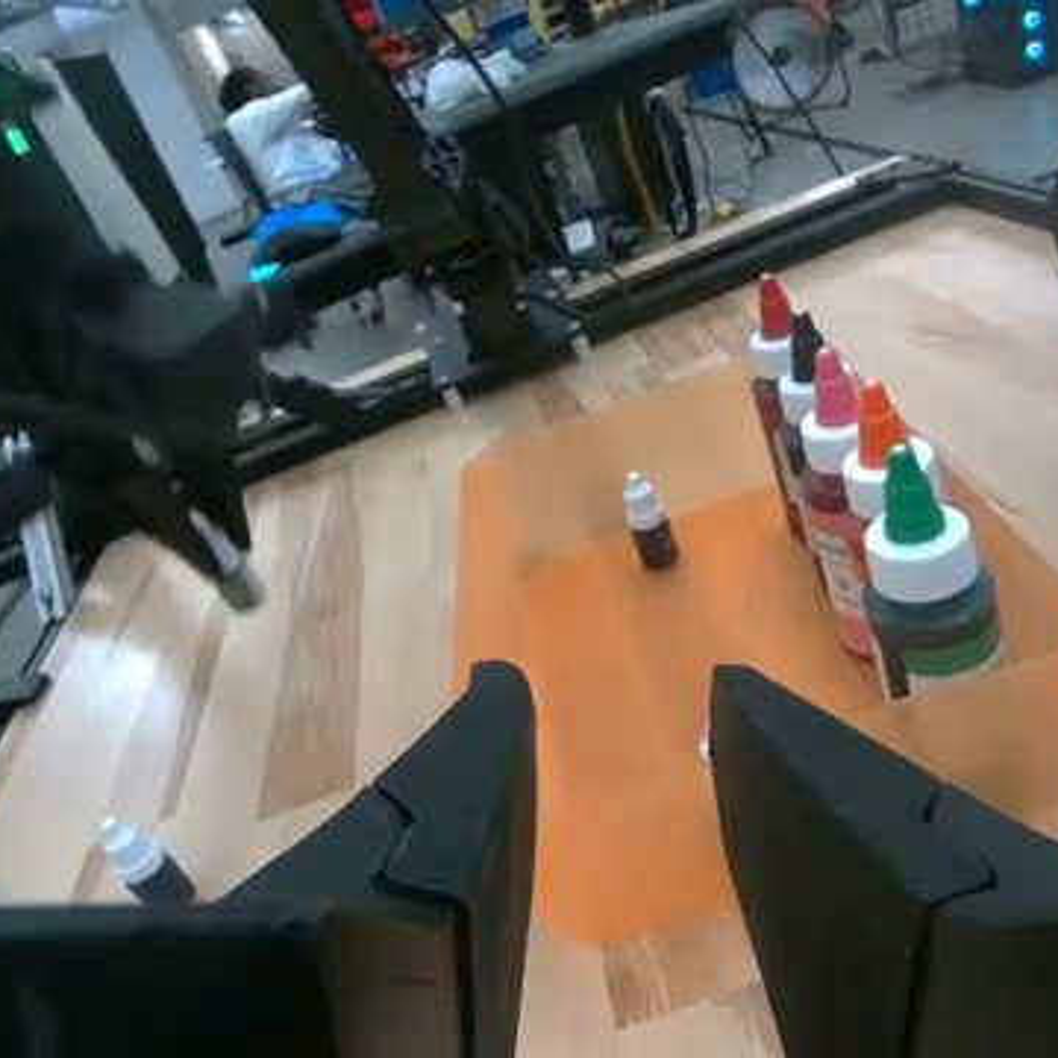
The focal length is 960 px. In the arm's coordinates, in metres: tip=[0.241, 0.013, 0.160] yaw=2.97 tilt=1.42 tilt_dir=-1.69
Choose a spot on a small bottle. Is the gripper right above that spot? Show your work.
Small bottle: at (930, 598)
Where the gripper would land: below the image
Error right in the image ≈ 0.068 m
Error up in the image ≈ 0.122 m
Image right, in the arm's axes = (cos(yaw), sin(yaw)) = (cos(2.97), sin(2.97)) = (-0.985, 0.171)
Image up, in the arm's axes = (-sin(yaw), cos(yaw)) = (-0.171, -0.985)
Move = error right × image right + error up × image up = 0.068 × (-0.985, 0.171) + 0.122 × (-0.171, -0.985) = (-0.088, -0.109) m
New position = tip + move = (0.241, 0.013) + (-0.088, -0.109) = (0.153, -0.096) m
Distance to move = √((-0.088)² + (-0.109)²) = 0.140 m
Lined up (within 0.02 m)? 0.140 ≥ 0.02, so no
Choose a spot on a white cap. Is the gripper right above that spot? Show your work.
White cap: at (642, 501)
Where the gripper would land: below the image
Error right in the image ≈ -0.005 m
Error up in the image ≈ 0.303 m
Image right, in the arm's axes = (cos(yaw), sin(yaw)) = (cos(2.97), sin(2.97)) = (-0.985, 0.171)
Image up, in the arm's axes = (-sin(yaw), cos(yaw)) = (-0.171, -0.985)
Move = error right × image right + error up × image up = -0.005 × (-0.985, 0.171) + 0.303 × (-0.171, -0.985) = (-0.047, -0.299) m
New position = tip + move = (0.241, 0.013) + (-0.047, -0.299) = (0.194, -0.286) m
Distance to move = √((-0.047)² + (-0.299)²) = 0.303 m
Lined up (within 0.02 m)? 0.303 ≥ 0.02, so no
